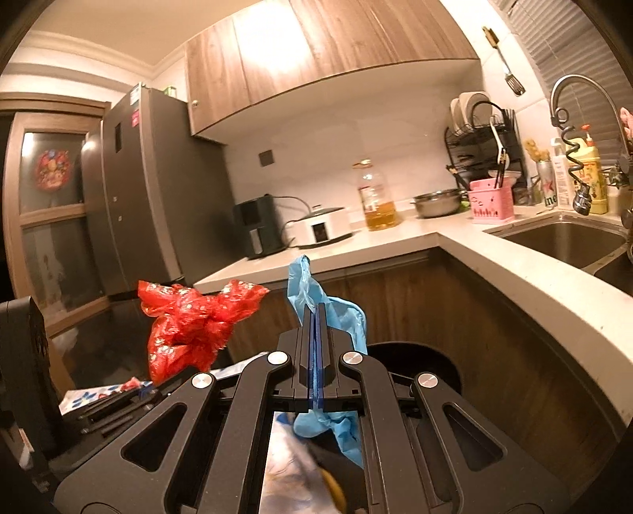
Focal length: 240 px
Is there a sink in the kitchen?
Yes
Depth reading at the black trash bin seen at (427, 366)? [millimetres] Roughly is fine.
Looking through the camera, the black trash bin seen at (427, 366) is about 312mm away.
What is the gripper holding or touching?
A blue plastic bag
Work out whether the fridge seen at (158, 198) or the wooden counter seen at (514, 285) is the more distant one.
Comparing the wooden counter seen at (514, 285) and the fridge seen at (158, 198), the more distant object is the fridge.
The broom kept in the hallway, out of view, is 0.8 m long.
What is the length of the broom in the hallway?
0.8 m
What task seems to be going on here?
Handling bags in a kitchen
